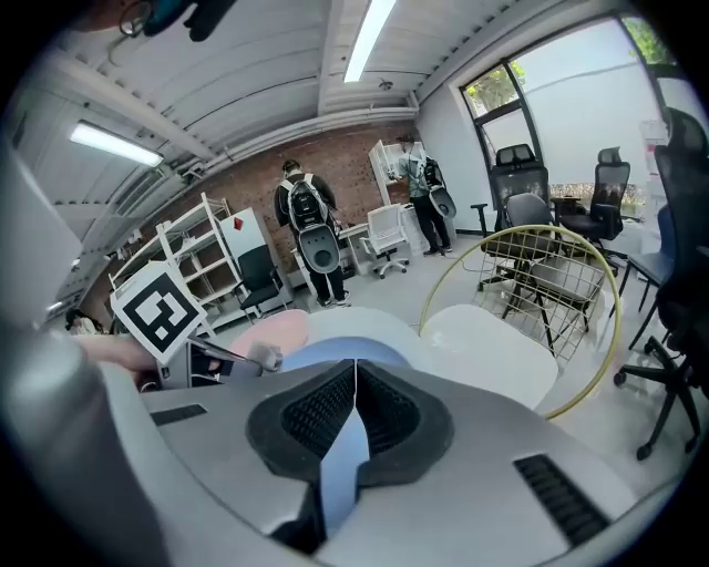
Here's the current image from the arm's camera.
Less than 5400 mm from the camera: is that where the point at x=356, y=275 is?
Yes.
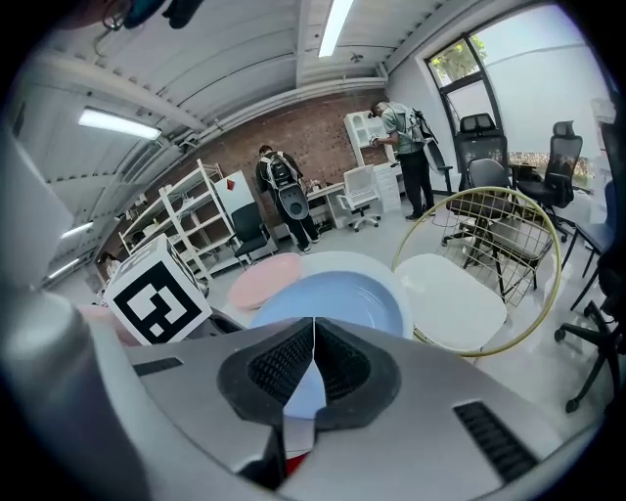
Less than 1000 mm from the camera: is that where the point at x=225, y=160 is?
No.
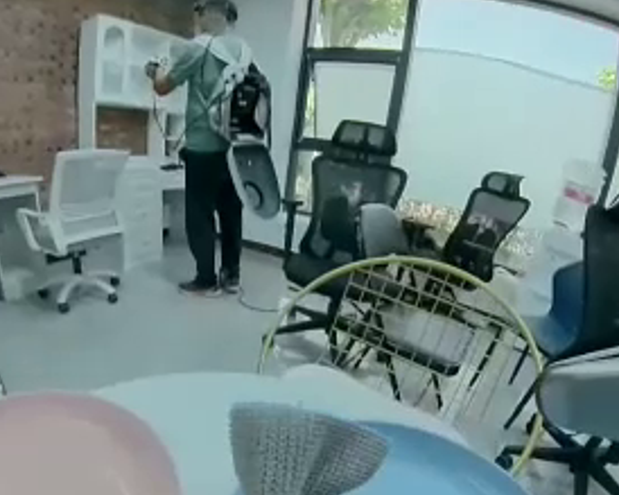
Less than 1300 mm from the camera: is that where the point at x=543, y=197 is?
No.
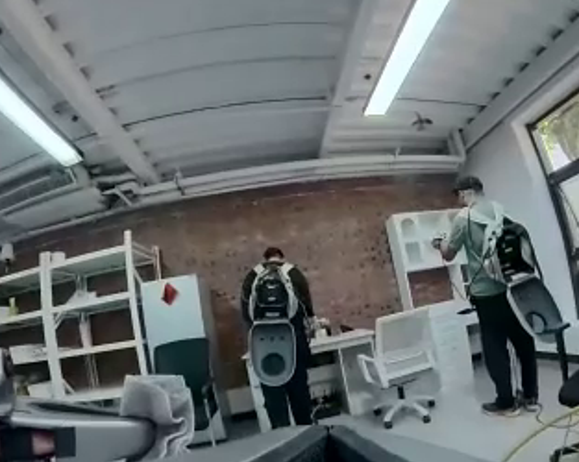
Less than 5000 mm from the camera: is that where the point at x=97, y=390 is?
Yes.
